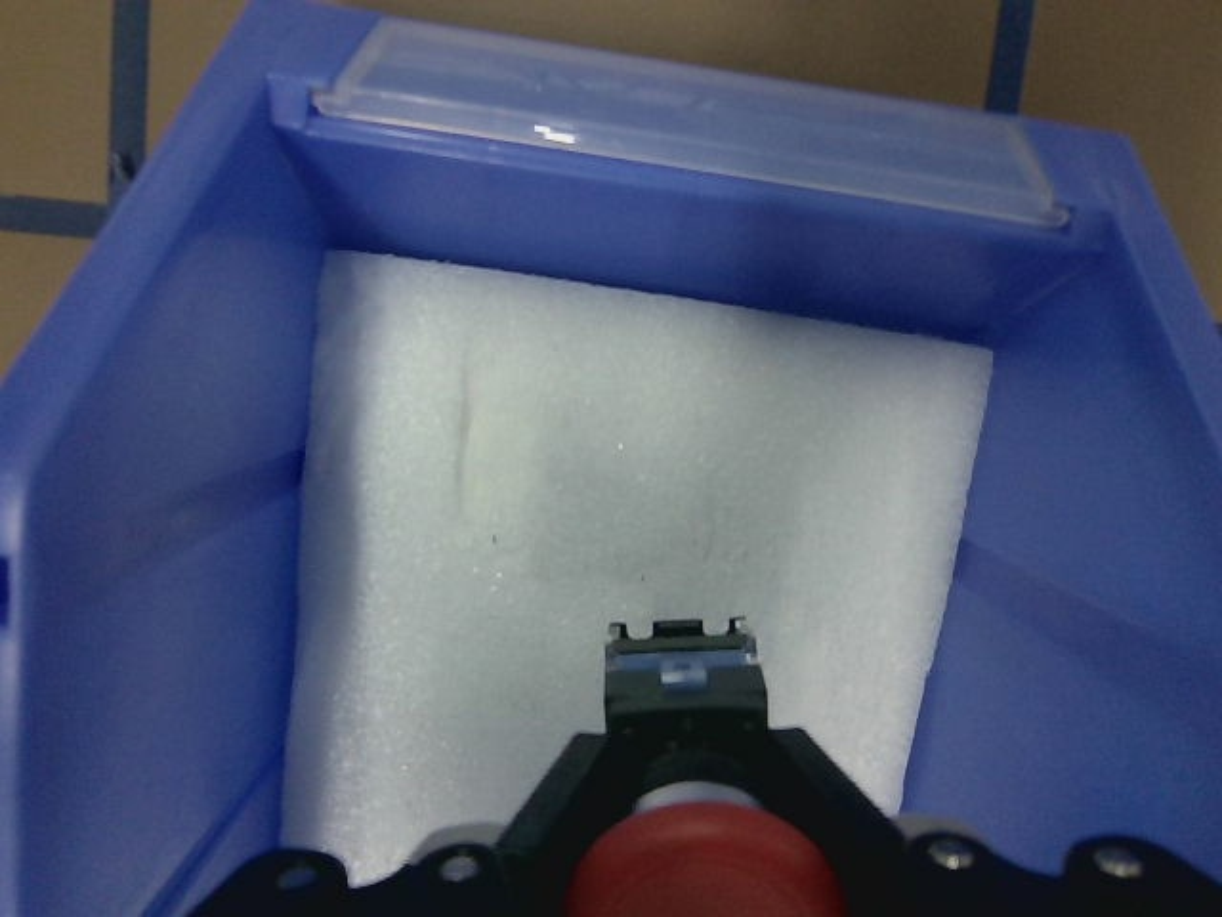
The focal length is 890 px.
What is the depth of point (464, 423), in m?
0.225
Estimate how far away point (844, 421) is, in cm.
22.9
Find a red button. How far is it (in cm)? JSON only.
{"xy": [697, 858], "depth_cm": 10.9}
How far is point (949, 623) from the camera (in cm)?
23.3
